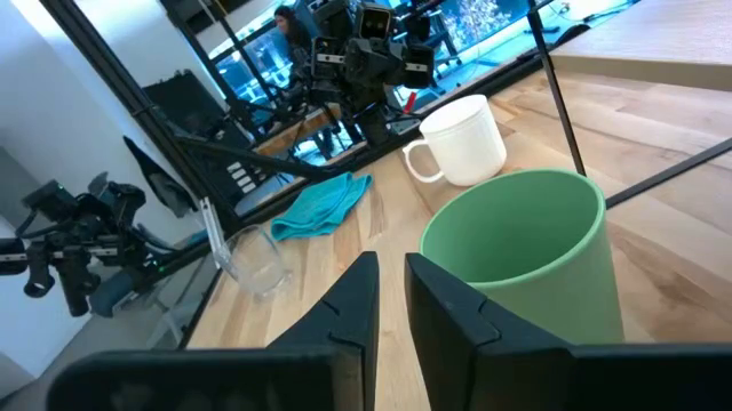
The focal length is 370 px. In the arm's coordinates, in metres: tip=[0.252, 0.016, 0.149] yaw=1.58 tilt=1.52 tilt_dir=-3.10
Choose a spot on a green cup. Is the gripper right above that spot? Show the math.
Green cup: pixel (517, 238)
Spot straight below the gripper: below the image
Error right in the image ~ 0.045 m
Error up in the image ~ 0.086 m
Image right, in the arm's axes = (cos(yaw), sin(yaw)) = (cos(1.58), sin(1.58)) = (-0.009, 1.000)
Image up, in the arm's axes = (-sin(yaw), cos(yaw)) = (-1.000, -0.009)
Move = error right * image right + error up * image up = 0.045 * (-0.009, 1.000) + 0.086 * (-1.000, -0.009) = (-0.086, 0.044) m
Goal = tip + move = (0.252, 0.016) + (-0.086, 0.044) = (0.166, 0.060) m
Length of the move = sqrt((-0.086)**2 + 0.044**2) = 0.097 m
Lined up (within 0.02 m)? 0.097 >= 0.02, so no
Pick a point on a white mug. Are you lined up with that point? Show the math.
White mug: pixel (463, 140)
Spot straight below the gripper: below the image
Error right in the image ~ 0.067 m
Error up in the image ~ 0.334 m
Image right, in the arm's axes = (cos(yaw), sin(yaw)) = (cos(1.58), sin(1.58)) = (-0.009, 1.000)
Image up, in the arm's axes = (-sin(yaw), cos(yaw)) = (-1.000, -0.009)
Move = error right * image right + error up * image up = 0.067 * (-0.009, 1.000) + 0.334 * (-1.000, -0.009) = (-0.335, 0.064) m
Goal = tip + move = (0.252, 0.016) + (-0.335, 0.064) = (-0.083, 0.080) m
Length of the move = sqrt((-0.335)**2 + 0.064**2) = 0.341 m
Lined up (within 0.02 m)? 0.341 >= 0.02, so no
